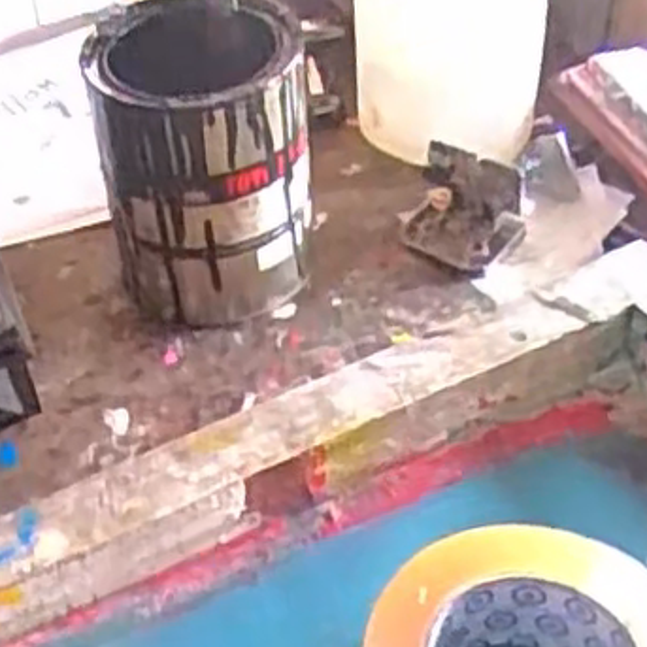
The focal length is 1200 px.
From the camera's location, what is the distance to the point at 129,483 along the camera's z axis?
0.520 meters

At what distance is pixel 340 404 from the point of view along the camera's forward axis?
0.542 m

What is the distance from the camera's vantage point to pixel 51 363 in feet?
2.014

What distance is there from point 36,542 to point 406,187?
0.331 metres

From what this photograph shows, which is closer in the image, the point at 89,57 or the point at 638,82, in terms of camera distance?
the point at 89,57

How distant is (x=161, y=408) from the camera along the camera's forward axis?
602 mm

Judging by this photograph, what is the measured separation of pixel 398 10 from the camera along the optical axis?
666 mm

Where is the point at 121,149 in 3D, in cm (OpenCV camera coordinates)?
(-9.8, -8.5, 57.7)

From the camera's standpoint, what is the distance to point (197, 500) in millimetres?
514

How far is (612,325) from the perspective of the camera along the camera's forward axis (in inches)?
23.03

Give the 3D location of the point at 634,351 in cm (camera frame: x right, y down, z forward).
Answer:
(15.0, 1.4, 59.5)

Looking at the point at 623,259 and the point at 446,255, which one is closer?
the point at 623,259

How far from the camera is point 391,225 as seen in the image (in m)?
0.693

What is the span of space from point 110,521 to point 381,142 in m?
0.329

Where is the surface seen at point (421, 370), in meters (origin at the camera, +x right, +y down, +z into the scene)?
(0.045, 0.022, 0.560)

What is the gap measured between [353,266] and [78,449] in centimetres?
18.9

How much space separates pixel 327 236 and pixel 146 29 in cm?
15.9

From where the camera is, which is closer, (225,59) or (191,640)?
(191,640)

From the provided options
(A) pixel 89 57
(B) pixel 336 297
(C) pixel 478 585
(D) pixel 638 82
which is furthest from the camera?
(D) pixel 638 82

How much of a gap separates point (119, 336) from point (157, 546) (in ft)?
0.535

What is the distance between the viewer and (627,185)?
0.672 meters

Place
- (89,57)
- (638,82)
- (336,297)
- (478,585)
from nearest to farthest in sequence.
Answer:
(478,585), (89,57), (336,297), (638,82)

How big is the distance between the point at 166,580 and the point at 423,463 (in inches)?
5.12
